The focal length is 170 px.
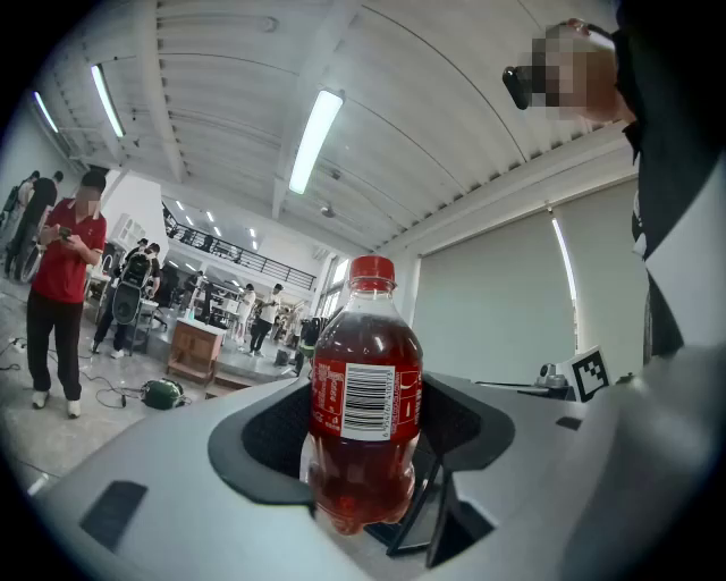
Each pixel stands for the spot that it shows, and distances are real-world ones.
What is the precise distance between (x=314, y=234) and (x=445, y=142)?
2330 mm

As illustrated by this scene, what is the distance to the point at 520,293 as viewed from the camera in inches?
45.75

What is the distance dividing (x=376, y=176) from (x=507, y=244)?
5.139 feet

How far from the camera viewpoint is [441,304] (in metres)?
1.904

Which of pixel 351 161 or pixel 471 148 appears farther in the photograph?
pixel 351 161

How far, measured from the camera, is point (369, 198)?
81.50 inches

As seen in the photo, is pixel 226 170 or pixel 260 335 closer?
pixel 226 170

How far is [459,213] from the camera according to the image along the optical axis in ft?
5.586

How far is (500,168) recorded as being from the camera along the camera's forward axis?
3.922 feet

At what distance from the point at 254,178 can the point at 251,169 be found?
17.1 centimetres

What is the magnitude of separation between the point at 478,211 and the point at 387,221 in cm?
125.7

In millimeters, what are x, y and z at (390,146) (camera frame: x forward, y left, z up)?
(1358, -272, 1396)

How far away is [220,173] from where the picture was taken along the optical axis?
1.831m

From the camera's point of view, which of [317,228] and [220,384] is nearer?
[220,384]

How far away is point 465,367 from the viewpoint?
4.641 feet

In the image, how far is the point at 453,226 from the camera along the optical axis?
186.0cm

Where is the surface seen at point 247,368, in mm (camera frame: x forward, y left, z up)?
(2322, 1845, -1244)
